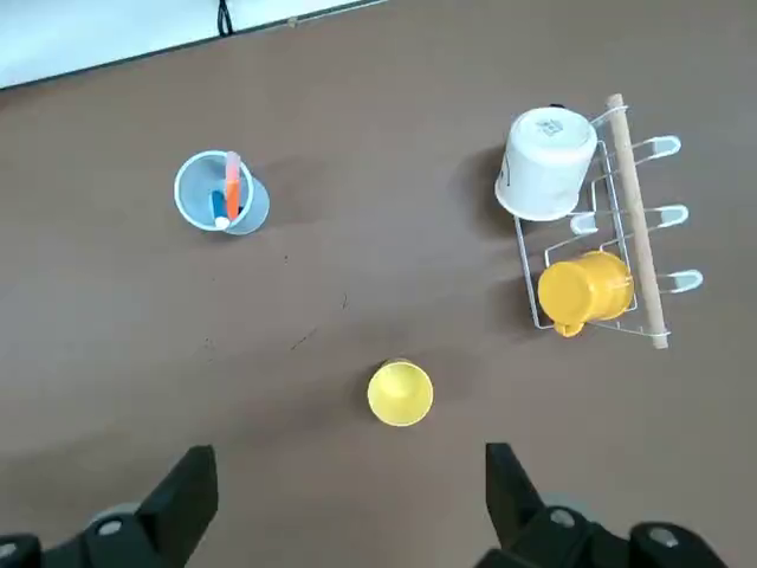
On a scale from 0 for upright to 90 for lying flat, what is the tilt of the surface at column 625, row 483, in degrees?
about 90°
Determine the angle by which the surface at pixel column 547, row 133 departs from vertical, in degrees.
about 54°
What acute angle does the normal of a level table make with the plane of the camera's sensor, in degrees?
about 88°
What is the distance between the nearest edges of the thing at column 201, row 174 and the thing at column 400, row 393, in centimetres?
about 23.5 cm
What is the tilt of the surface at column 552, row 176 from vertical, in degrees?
about 34°
